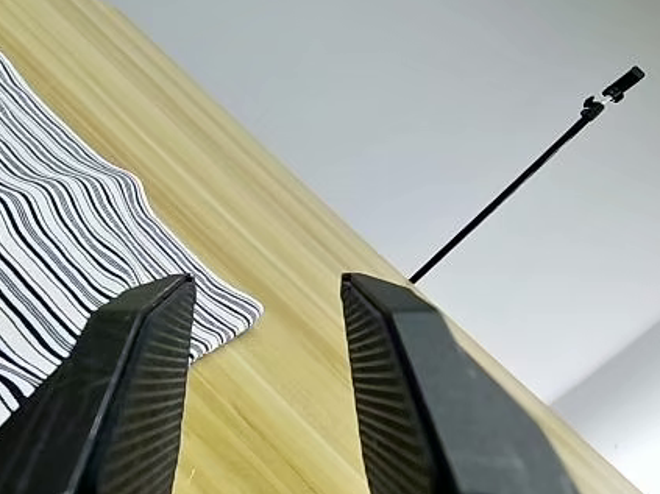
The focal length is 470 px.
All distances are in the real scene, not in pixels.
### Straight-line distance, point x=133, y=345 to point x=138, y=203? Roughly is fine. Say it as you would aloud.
Twenty-eight centimetres.

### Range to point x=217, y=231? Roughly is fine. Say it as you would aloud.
Thirty-nine centimetres.

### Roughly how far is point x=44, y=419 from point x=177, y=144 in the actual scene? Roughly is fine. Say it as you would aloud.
Forty-eight centimetres.

